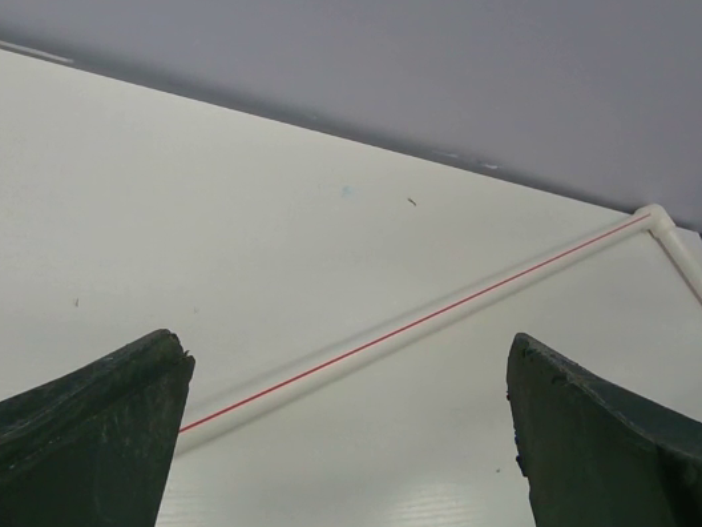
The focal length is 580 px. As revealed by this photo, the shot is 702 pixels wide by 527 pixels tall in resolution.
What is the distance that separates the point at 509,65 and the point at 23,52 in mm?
481

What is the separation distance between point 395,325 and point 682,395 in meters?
0.41

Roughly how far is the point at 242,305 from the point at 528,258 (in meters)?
0.37

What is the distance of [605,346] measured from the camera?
69.2 centimetres

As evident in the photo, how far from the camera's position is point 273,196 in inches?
23.14

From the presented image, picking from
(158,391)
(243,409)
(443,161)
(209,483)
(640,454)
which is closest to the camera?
(640,454)

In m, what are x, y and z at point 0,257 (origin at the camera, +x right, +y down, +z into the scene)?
(-0.269, -0.004, 0.445)

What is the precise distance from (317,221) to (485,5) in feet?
0.86

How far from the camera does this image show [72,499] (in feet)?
0.30

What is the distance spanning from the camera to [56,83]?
1.792 ft

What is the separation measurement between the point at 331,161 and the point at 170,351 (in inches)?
20.79

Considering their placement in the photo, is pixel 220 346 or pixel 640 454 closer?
pixel 640 454

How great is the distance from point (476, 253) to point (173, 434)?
1.868ft

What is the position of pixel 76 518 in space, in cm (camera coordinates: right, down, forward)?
(-4.5, 4.1, 9.3)

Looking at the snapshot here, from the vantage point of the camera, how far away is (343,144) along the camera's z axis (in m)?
0.67

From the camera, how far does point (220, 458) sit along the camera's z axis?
1.440ft

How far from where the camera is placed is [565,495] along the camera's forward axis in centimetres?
10.2

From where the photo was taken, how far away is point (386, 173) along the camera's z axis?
0.68 m

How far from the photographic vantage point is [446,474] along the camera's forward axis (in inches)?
20.16

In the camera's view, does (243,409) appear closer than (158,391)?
No

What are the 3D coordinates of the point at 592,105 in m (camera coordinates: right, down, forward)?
(0.284, -0.185, 0.676)

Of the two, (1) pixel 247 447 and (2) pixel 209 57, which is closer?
(1) pixel 247 447

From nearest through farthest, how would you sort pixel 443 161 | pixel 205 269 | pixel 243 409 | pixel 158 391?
1. pixel 158 391
2. pixel 243 409
3. pixel 205 269
4. pixel 443 161
